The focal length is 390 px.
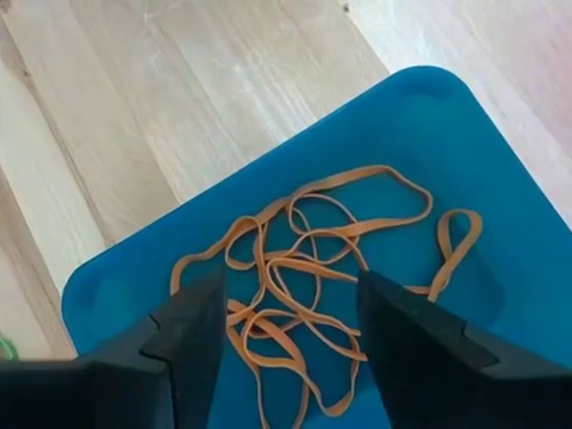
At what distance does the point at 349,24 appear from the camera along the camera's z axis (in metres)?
0.225

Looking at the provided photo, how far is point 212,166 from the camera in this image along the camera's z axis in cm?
22.5

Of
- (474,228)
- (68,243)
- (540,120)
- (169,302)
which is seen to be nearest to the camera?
(169,302)

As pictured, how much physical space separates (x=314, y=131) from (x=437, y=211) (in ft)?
0.288

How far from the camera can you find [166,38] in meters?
0.238

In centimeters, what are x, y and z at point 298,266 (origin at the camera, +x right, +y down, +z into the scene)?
(0.6, 2.8, 20.6)

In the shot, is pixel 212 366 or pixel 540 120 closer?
pixel 212 366

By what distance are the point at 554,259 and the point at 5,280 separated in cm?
29.3

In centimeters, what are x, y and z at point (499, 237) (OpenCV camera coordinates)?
(9.9, 1.1, 18.6)

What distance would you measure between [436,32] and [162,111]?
16.3 cm

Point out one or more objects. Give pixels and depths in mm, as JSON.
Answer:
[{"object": "blue basket", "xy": [496, 238], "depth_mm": 189}]

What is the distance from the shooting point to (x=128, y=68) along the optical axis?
239 mm

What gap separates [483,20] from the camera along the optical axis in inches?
8.54

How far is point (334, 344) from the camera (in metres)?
0.199

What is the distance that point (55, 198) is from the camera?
0.768 ft

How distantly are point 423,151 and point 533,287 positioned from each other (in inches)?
3.13

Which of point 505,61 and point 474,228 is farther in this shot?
point 505,61

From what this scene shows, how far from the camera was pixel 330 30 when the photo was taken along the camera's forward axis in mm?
226
